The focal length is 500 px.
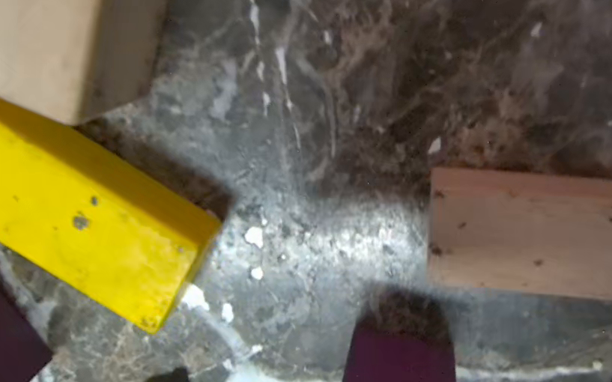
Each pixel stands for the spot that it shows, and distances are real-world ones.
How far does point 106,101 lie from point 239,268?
0.057 meters

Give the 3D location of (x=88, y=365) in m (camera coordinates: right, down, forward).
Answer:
(-0.065, 0.048, 0.180)

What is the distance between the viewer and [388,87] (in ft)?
0.416

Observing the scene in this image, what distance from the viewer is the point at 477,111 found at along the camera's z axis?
0.124m

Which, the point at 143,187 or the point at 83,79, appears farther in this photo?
the point at 143,187

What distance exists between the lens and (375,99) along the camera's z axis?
0.423 feet

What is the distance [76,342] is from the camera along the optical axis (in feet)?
0.585

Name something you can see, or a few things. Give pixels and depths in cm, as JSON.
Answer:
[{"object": "yellow bar", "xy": [31, 183], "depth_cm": 14.4}, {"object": "tan bar", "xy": [589, 239], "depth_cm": 11.4}]

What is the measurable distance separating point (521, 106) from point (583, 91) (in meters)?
0.016

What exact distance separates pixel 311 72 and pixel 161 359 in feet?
0.316

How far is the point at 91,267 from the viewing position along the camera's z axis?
148mm

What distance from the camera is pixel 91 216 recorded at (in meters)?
0.142

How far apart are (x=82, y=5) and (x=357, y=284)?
9.4 centimetres

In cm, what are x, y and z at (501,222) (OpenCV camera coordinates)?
(4.7, 0.7, 11.8)

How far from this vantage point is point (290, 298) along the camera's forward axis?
0.155m

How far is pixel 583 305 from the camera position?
0.135 m

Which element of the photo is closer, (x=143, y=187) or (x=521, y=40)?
(x=521, y=40)
